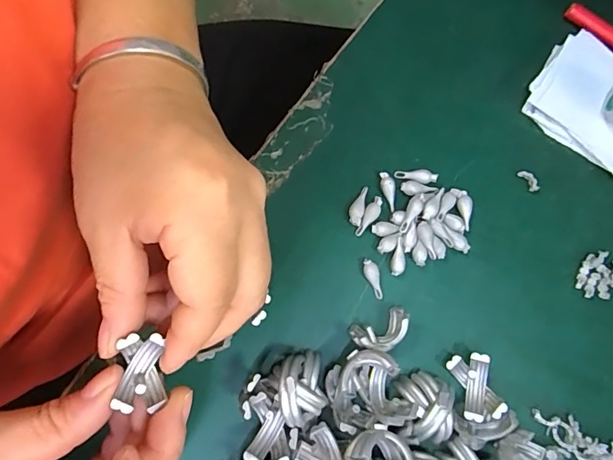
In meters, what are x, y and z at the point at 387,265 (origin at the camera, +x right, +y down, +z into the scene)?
(0.043, 0.019, 0.236)

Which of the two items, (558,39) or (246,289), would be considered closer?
(246,289)

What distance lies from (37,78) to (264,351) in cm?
15.4

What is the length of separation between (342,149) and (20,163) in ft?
0.504

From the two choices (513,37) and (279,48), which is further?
(279,48)

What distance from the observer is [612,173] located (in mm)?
248

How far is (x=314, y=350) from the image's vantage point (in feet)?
0.746

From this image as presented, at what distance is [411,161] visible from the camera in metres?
0.248

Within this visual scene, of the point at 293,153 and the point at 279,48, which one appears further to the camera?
the point at 279,48

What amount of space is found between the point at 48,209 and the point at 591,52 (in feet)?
0.982

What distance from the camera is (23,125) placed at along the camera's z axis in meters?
0.168

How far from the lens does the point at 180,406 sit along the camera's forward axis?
175mm

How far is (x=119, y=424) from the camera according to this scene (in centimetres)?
19.0

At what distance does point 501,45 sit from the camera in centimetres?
26.6

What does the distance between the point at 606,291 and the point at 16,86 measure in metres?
0.290

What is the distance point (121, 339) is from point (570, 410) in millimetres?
220

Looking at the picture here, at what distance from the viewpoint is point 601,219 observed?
0.246 metres

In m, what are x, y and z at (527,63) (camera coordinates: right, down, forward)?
(0.132, -0.099, 0.264)

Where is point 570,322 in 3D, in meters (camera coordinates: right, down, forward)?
(0.141, 0.050, 0.237)

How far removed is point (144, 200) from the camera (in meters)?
0.149

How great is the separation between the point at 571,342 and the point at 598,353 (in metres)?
0.015

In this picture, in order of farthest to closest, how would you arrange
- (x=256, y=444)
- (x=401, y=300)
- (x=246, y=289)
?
(x=401, y=300) > (x=256, y=444) > (x=246, y=289)

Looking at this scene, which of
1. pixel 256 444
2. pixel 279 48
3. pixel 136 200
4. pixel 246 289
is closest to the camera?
pixel 136 200
